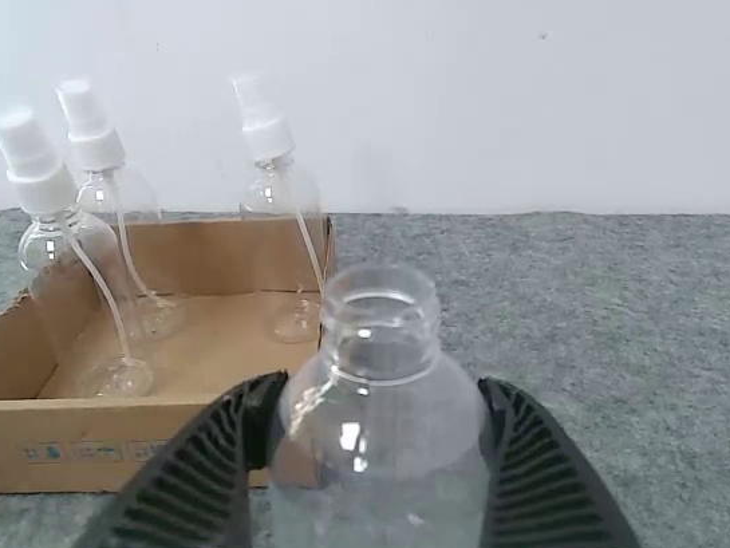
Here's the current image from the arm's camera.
Tell me the distance from the viewpoint to the plain white wall at (545, 66). Round it.
=> 42 centimetres.
For this image, determine the depth of the spot at (551, 331). Round it.
=> 35 centimetres.
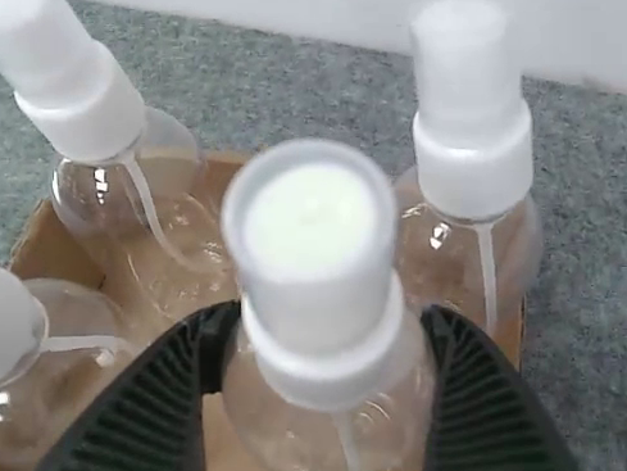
Tell me the distance from the viewpoint to the spot at (484, 395). Round it.
=> 10 centimetres.
For this image, determine the depth of the spot at (623, 284). Round it.
=> 23 centimetres.
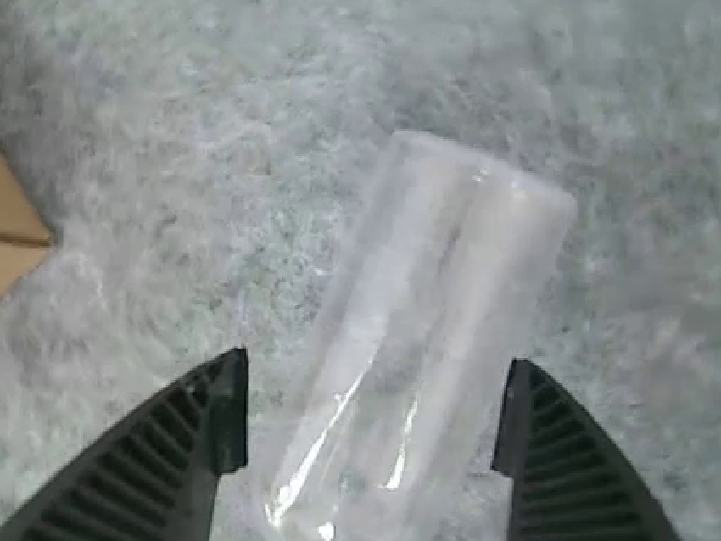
Tell me the distance from the viewpoint to the spot at (14, 395). Round it.
=> 22 centimetres.
For this image, determine the depth of the spot at (423, 304). Round it.
=> 18 centimetres.
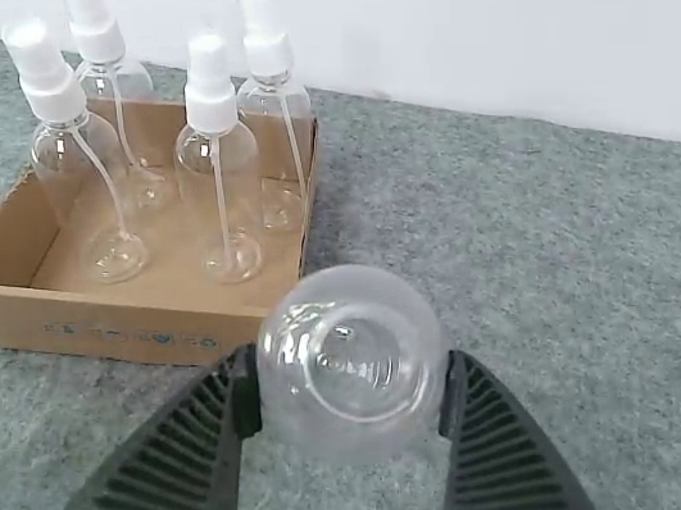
Tell me the distance from the viewpoint to the uncapped bottle at (353, 351). Round it.
=> 13 centimetres.
For this image, determine the depth of the spot at (81, 158). Round it.
=> 29 centimetres.
